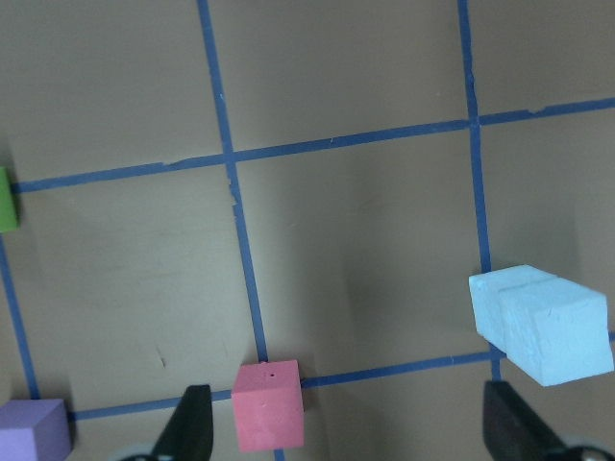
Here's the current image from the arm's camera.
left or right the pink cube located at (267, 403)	left
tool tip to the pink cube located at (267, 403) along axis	25.1 cm
